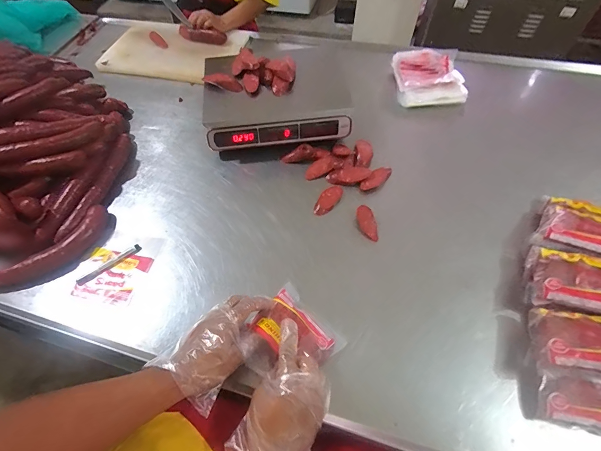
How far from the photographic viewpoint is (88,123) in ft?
2.442

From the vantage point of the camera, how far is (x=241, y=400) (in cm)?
55.2

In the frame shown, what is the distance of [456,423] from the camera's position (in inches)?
21.13

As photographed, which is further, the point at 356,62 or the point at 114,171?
the point at 356,62

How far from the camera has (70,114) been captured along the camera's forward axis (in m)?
0.742

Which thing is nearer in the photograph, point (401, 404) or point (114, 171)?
point (401, 404)

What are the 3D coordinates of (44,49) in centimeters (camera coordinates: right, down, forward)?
(-89.8, -61.6, 109.7)

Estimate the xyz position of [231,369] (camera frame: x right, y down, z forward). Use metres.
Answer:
(-0.105, 0.214, 0.497)

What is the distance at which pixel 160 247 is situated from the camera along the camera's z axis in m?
0.684

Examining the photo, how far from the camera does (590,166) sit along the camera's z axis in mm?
858

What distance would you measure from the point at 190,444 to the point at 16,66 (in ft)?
2.964

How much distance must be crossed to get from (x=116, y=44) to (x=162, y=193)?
26.52 inches

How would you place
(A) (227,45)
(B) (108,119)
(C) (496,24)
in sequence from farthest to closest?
(C) (496,24) > (A) (227,45) > (B) (108,119)

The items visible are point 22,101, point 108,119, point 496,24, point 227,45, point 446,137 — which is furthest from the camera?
point 496,24

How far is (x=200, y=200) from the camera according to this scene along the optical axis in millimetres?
767

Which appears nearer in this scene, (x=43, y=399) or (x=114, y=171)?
(x=43, y=399)

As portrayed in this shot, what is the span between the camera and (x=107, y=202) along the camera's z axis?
2.426 feet

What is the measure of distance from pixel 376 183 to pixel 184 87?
25.65 inches

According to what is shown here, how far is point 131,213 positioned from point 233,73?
16.70 inches

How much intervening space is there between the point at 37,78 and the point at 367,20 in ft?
5.287

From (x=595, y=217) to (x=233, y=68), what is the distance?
2.675ft

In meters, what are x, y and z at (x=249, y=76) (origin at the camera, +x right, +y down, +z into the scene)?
(-0.129, -0.365, 0.820)

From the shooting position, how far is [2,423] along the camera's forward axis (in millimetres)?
316
